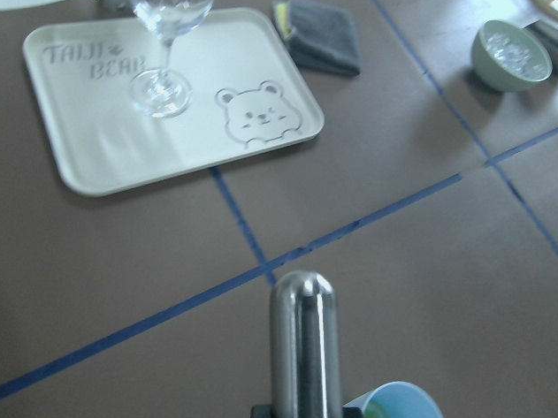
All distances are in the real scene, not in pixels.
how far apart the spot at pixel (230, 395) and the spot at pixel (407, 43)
Best guess: 600 millimeters.
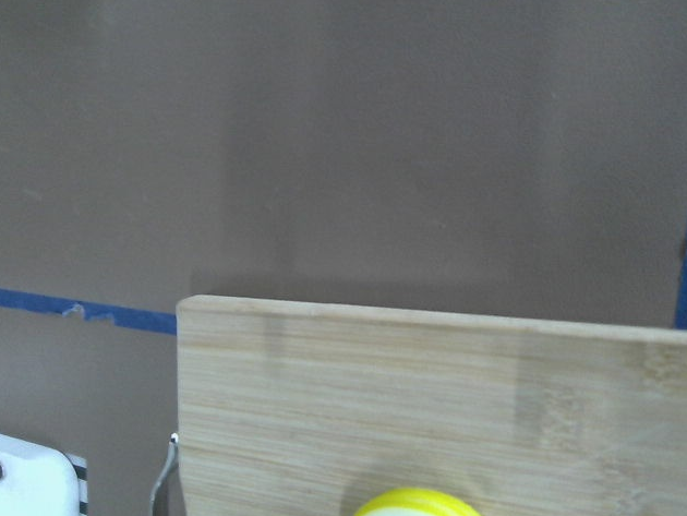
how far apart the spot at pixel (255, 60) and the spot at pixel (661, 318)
Best guess: 189 millimeters.
